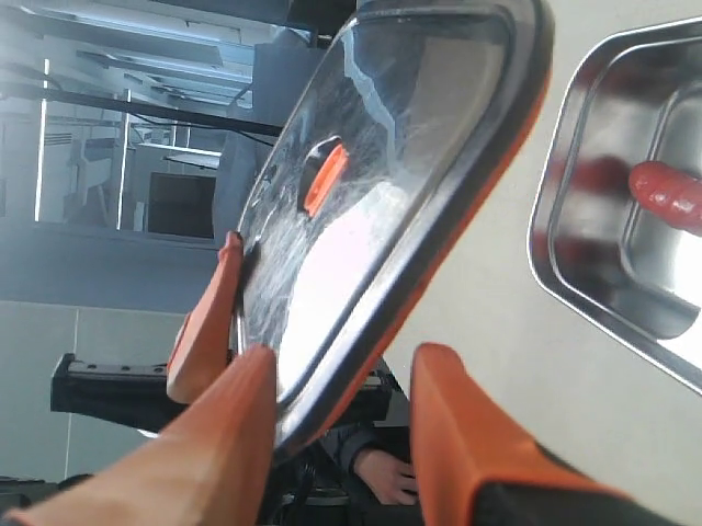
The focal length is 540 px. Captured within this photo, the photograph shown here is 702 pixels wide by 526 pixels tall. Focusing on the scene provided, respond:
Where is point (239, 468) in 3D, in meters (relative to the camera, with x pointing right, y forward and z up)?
(-0.017, 0.084, -0.035)

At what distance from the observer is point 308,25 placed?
2.073 m

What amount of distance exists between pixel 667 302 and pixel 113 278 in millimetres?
1674

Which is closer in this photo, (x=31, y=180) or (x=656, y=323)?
(x=656, y=323)

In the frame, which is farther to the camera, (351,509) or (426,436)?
(351,509)

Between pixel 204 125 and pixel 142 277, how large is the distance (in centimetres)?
61.7

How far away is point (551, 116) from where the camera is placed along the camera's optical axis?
46.3 cm

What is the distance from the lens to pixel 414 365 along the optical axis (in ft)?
0.364

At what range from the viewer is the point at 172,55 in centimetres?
449.5

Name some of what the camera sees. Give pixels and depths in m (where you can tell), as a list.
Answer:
- sausage (669, 193): 0.292 m
- lid (362, 197)

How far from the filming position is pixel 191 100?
476.7 cm

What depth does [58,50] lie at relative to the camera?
4.296 metres

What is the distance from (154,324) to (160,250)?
2.463 ft

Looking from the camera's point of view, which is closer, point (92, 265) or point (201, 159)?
point (92, 265)

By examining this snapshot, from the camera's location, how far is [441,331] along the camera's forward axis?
627 mm

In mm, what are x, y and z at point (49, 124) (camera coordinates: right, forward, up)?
(-2088, 3809, 808)

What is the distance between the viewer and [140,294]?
160.9 centimetres

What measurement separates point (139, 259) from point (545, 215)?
1870 millimetres
